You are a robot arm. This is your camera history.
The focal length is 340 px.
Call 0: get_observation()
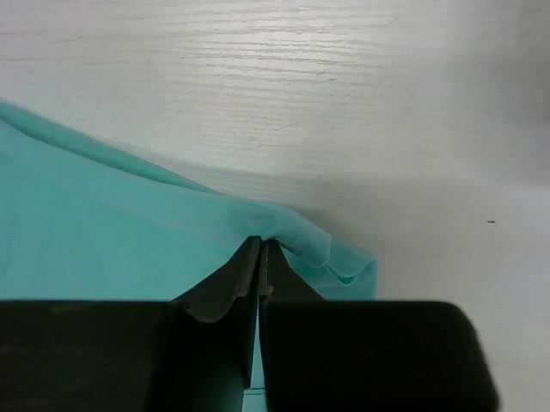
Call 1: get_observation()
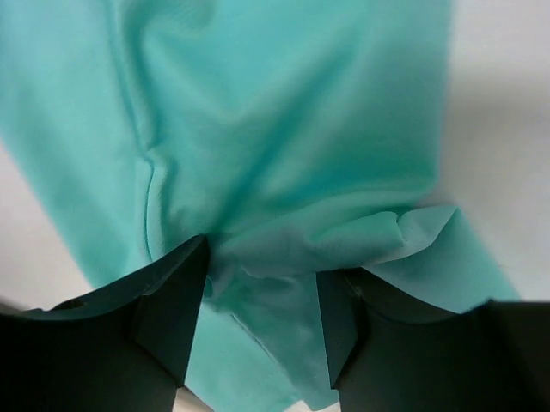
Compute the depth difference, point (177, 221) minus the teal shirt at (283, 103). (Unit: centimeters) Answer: around 3.6 cm
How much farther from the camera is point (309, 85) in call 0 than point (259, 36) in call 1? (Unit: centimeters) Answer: 6.8 cm
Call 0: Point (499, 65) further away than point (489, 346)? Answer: no
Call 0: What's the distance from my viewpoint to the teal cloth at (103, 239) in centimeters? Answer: around 22.6 cm
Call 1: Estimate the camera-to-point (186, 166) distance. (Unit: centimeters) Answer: around 14.9 cm
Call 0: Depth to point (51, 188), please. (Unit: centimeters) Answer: around 22.0 cm
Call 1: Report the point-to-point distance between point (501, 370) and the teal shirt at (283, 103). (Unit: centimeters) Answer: around 10.7 cm
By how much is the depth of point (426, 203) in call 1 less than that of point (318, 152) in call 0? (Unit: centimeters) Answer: 6.3 cm
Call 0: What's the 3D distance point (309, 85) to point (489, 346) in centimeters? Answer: around 19.2 cm
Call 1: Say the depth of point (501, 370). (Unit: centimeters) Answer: around 3.7 cm
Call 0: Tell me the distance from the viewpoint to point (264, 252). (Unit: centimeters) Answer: around 12.7 cm
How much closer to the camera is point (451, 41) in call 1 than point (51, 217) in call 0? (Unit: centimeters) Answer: 12.5 cm
